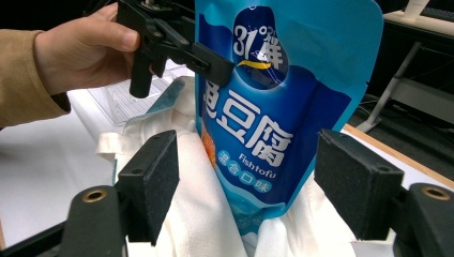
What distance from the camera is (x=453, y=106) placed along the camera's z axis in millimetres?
1288

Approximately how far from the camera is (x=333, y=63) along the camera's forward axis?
140 millimetres

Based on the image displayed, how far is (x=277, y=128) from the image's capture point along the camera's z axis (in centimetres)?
18.4

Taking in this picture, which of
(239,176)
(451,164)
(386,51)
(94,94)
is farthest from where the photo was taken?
(386,51)

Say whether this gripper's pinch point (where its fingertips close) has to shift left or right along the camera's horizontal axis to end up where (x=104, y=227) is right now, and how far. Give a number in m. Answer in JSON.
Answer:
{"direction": "left", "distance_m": 0.037}

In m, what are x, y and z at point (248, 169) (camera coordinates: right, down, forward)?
(0.019, 0.038, 0.211)

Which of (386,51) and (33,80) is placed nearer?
(33,80)

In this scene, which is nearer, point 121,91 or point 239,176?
point 239,176

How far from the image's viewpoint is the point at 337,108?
0.477 ft

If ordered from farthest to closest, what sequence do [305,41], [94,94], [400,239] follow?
[94,94] → [305,41] → [400,239]

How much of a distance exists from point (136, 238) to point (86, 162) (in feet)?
1.05

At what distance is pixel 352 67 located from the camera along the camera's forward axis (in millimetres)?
131

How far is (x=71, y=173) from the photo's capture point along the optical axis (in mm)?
320

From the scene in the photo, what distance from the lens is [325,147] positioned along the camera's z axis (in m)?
0.09

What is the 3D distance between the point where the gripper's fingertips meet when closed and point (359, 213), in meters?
0.06

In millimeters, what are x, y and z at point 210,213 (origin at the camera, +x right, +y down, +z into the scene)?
(-14, 74, 202)

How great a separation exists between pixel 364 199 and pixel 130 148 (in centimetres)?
24.5

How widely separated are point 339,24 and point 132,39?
0.616 feet

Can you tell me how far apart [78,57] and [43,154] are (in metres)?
0.18

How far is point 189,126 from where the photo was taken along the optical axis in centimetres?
30.0

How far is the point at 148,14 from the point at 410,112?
7.030ft

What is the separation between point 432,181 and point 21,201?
0.59 m

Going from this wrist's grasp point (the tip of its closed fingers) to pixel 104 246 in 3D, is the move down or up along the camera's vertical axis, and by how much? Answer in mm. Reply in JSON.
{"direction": "down", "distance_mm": 18}

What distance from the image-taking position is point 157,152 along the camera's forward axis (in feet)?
0.27

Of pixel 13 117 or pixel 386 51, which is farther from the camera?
pixel 386 51

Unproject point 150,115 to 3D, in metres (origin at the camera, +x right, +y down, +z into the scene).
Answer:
(-0.094, -0.016, 0.289)

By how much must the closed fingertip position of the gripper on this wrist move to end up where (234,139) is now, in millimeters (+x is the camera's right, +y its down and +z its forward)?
(-2, 4, 105)
